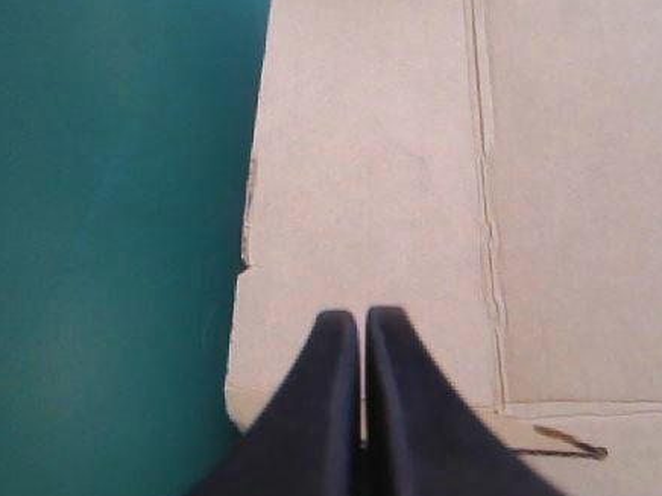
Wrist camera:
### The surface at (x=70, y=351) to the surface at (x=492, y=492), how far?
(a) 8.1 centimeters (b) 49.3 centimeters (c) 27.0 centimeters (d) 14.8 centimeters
c

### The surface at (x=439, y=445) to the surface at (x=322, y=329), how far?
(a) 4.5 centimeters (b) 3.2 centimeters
b

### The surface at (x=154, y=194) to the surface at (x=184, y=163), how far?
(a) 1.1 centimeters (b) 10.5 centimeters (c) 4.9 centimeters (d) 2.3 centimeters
d

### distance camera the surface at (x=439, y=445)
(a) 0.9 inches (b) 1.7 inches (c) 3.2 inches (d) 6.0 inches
c

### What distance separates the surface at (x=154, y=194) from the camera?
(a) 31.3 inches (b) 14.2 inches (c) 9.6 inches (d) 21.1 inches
b

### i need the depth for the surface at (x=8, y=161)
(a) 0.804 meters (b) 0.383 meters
b

